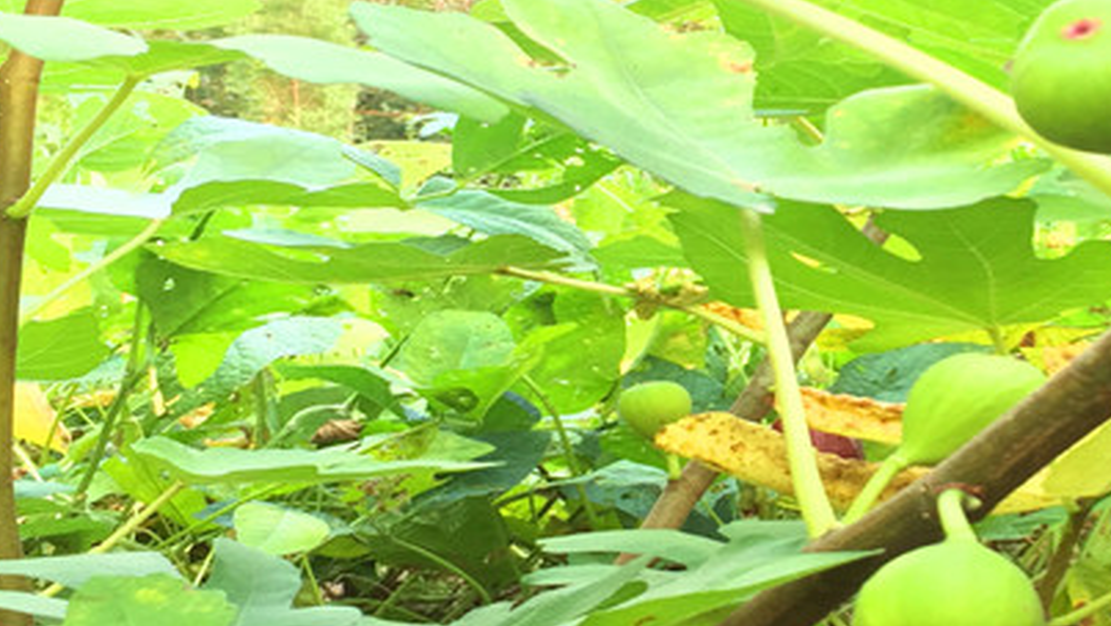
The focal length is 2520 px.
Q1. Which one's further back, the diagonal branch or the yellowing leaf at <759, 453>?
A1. The yellowing leaf

